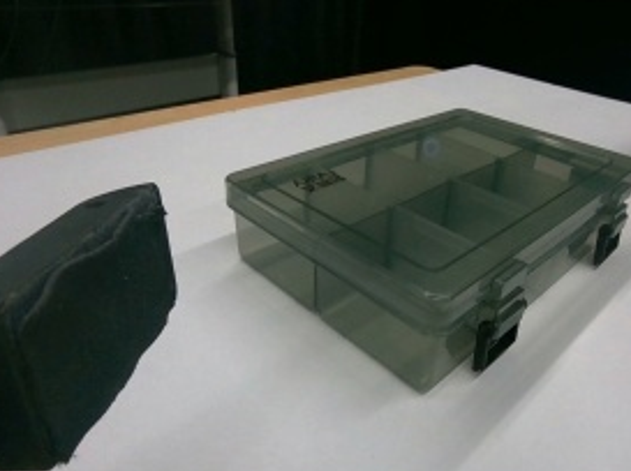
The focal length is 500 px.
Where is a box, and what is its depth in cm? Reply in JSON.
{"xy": [438, 234], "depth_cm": 21.9}
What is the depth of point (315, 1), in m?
1.847
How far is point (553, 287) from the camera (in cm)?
26.5
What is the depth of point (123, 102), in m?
1.797
